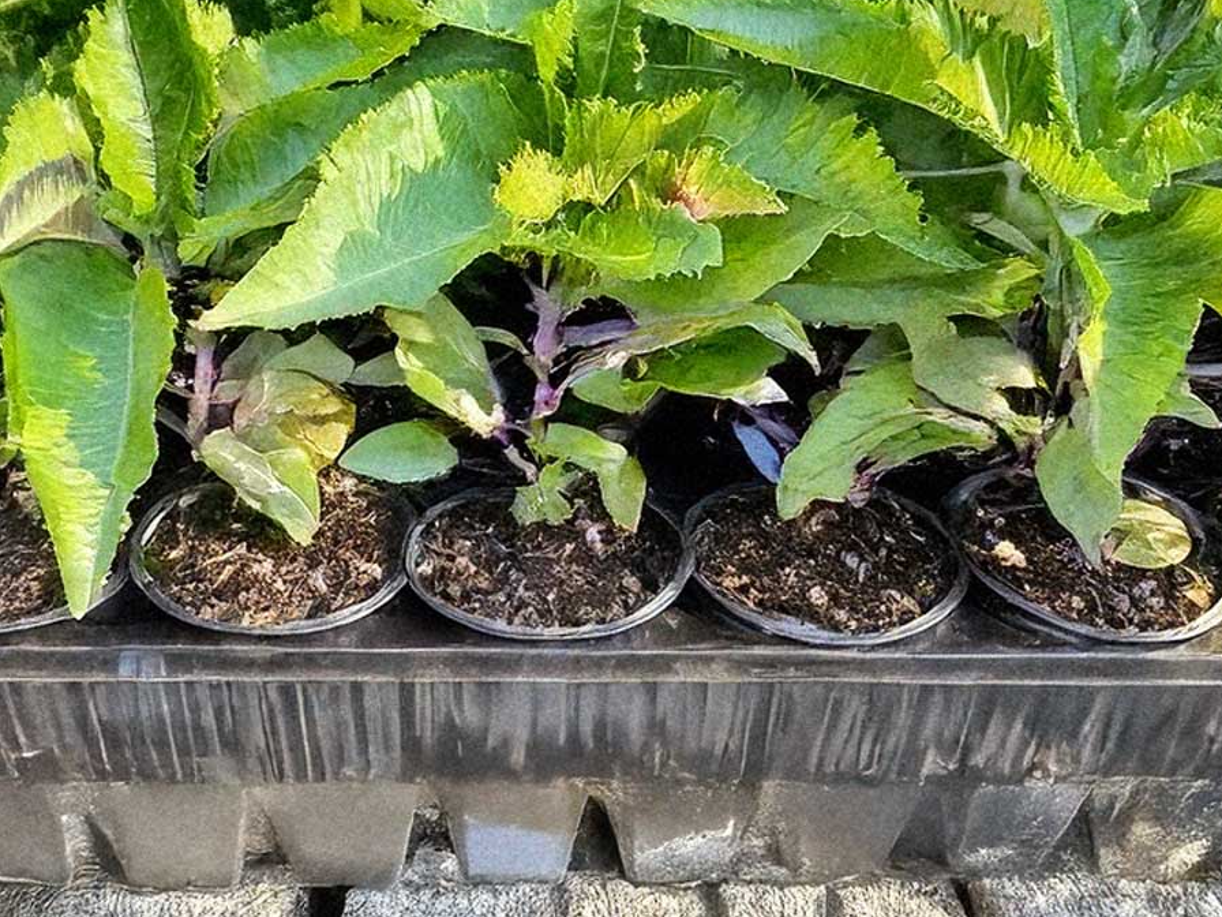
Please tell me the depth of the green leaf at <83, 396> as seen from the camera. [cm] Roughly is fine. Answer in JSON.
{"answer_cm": 49}
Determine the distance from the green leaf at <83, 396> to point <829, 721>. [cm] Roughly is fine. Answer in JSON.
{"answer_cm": 28}
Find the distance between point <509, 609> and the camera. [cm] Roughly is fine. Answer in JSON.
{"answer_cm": 56}
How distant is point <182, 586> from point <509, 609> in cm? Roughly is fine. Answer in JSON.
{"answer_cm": 11}
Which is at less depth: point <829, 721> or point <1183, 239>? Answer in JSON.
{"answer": "point <1183, 239>"}
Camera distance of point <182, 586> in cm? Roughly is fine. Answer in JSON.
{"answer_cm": 57}
